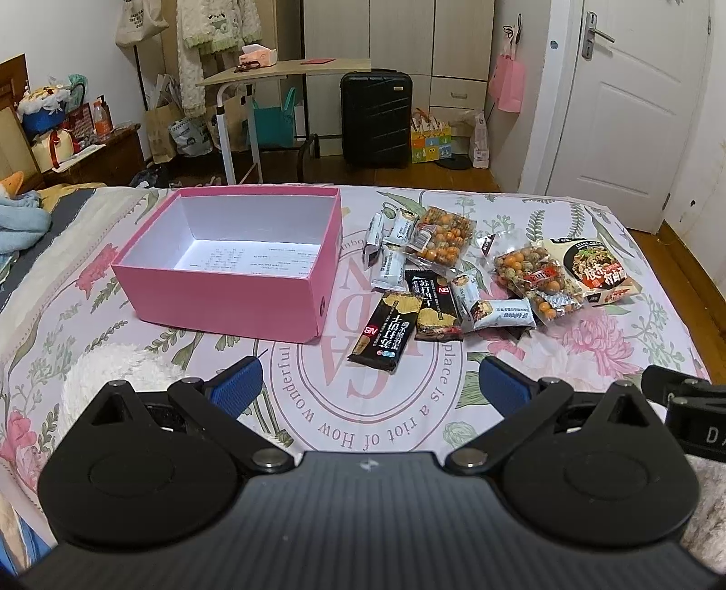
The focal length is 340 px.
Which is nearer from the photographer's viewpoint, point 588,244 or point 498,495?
point 498,495

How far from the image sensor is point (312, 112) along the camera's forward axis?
1.69 m

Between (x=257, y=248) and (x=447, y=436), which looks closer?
(x=447, y=436)

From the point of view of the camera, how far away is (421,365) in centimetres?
37.8

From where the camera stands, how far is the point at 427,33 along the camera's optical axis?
1435 millimetres

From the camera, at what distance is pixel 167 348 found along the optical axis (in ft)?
1.28

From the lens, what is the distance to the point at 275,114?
4.797ft

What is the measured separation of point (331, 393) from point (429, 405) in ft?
0.35

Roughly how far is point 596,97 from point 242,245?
1486 mm

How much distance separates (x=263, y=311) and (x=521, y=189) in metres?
1.42

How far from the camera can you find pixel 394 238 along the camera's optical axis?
538 mm

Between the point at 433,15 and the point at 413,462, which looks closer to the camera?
the point at 413,462

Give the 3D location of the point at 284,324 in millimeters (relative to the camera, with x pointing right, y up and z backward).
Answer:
(-95, -52, -384)

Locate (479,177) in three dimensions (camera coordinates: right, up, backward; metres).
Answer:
(0.628, 0.568, -1.749)

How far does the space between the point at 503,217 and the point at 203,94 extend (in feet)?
4.62

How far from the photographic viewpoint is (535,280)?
1.409 feet

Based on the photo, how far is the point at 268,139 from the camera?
4.994 ft

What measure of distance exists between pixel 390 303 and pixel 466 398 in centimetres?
15.4

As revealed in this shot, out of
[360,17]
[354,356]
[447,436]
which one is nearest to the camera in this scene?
[447,436]

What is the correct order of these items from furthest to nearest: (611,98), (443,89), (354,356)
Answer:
1. (443,89)
2. (611,98)
3. (354,356)

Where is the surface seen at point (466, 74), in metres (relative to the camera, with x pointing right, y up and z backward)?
(0.563, 1.154, -1.593)

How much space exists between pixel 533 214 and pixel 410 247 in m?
0.32

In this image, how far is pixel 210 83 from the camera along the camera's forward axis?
89.3 cm
